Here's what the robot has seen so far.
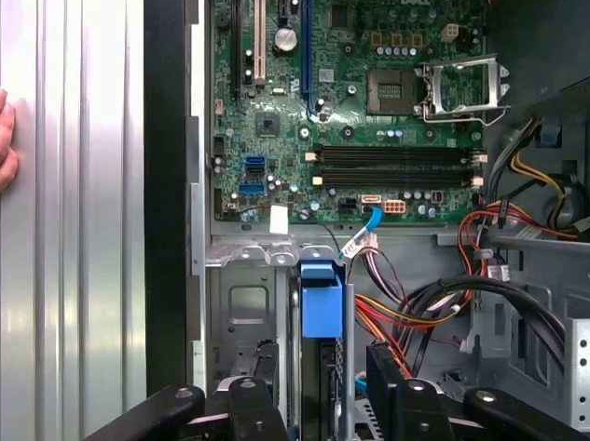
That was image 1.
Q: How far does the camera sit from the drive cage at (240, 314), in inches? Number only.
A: 13.5
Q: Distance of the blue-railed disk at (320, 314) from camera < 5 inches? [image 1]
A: No.
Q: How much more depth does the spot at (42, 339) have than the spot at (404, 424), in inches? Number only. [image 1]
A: 9.8
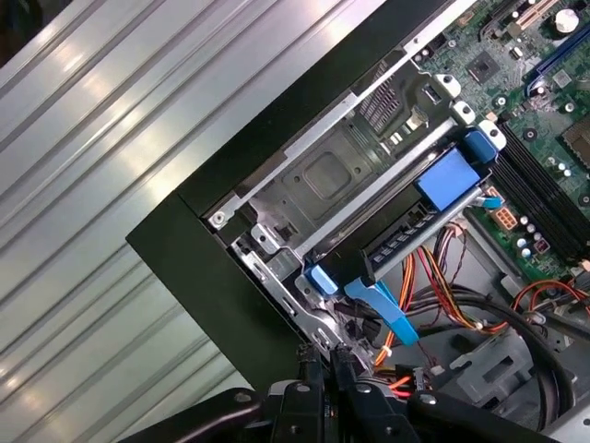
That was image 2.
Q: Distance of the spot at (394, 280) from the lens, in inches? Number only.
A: 13.5
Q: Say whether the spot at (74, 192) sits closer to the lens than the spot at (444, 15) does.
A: No.
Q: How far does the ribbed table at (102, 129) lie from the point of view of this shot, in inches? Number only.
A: 14.2
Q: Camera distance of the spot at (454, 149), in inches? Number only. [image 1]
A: 13.0
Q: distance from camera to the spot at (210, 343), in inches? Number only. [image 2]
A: 14.4
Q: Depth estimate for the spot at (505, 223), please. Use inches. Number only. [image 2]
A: 12.6
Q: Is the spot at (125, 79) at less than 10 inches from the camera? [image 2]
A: No.
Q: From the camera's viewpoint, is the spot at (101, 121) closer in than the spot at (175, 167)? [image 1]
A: No.
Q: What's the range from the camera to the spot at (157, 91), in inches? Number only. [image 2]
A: 14.0
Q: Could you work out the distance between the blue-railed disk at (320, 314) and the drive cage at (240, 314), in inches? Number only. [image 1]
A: 6.7
